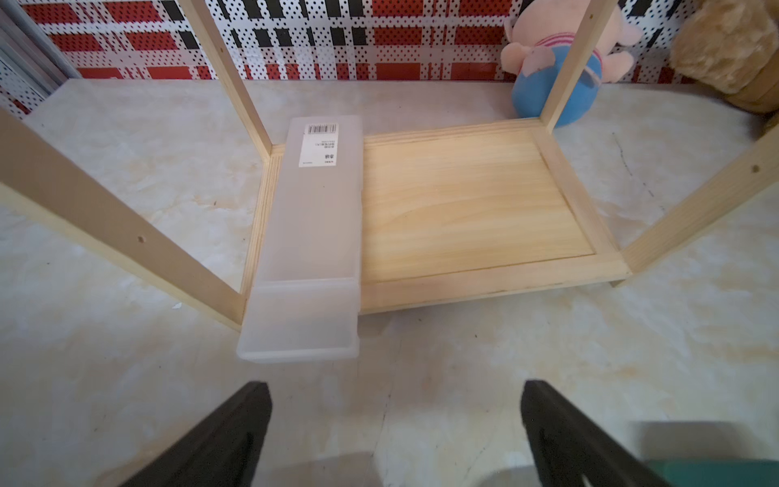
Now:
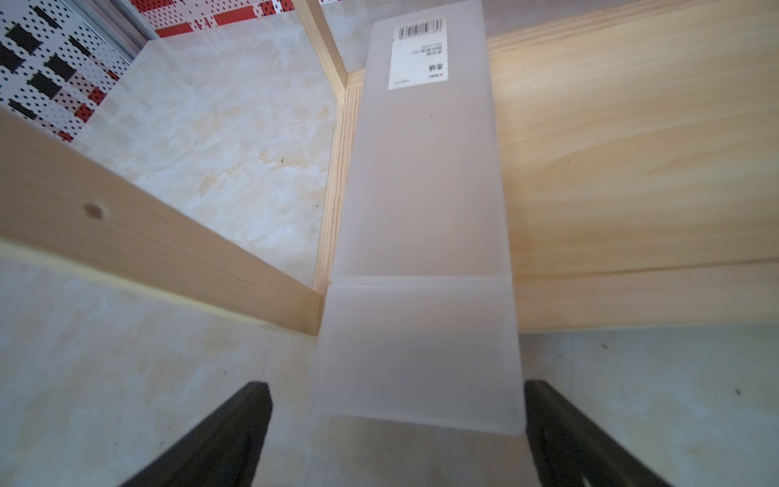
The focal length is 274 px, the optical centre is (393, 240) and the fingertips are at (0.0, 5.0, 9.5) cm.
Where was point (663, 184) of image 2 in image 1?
[449, 230]
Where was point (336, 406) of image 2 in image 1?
[254, 351]
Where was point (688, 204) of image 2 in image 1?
[458, 240]
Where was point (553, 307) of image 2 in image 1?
[386, 296]
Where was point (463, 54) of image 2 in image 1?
[346, 151]
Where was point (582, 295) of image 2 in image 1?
[400, 288]
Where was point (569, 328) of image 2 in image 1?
[394, 307]
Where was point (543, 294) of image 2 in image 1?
[383, 290]
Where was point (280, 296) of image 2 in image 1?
[220, 293]
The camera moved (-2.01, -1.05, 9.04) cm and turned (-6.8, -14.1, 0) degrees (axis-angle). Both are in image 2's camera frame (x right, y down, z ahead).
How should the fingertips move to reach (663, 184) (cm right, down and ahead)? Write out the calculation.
Same point in image 1: (449, 230)
Lens distortion: small
Corrected for the turn = (449, 230) rotated by (6.8, 14.1, 0) degrees = (526, 195)
Disparity in x = 526 - 663 = -137 px
Pixels from centre = 526 - 393 = 133 px
Depth = (focal length × move right - pixels from centre × move ahead) / disparity = (274 × (-2.01) - 133 × 9.04) / (-137) = (-550.74 - 1202.32) / (-137) = -1753.06 / (-137) = 12.8 cm
Right of the camera = (x - centre x) × depth / focal length = (663 - 393) × 12.8 / 274 = 12.6 cm
Down from the camera = (y - centre y) × depth / focal length = (184 - 240) × 12.8 / 274 = -2.6 cm
Offset = (right, down, depth) - fingertips = (12.6, -2.6, 12.8) - (0.0, 5.0, 9.5) = (12.6, -7.6, 3.3) cm
Between the fingers? no
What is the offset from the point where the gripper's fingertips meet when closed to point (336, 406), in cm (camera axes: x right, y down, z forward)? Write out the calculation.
Same point in image 1: (254, 351)
Lens distortion: small
Corrected for the turn = (254, 351) rotated by (6.8, 14.1, 0) degrees = (334, 307)
Disparity in y = 307 - 406 = -99 px
Pixels from centre = 307 - 240 = 67 px
Depth = (focal length × move down - pixels from centre × move ahead) / disparity = (274 × (-1.05) - 67 × 9.04) / (-99) = (-287.7 - 605.68) / (-99) = -893.38 / (-99) = 9.0 cm
Right of the camera ≈ -1.9 cm
Down from the camera ≈ 5.1 cm
Offset = (right, down, depth) - fingertips = (-1.9, 5.1, 9.0) - (0.0, 5.0, 9.5) = (-1.9, 0.1, -0.5) cm
Between the fingers? yes
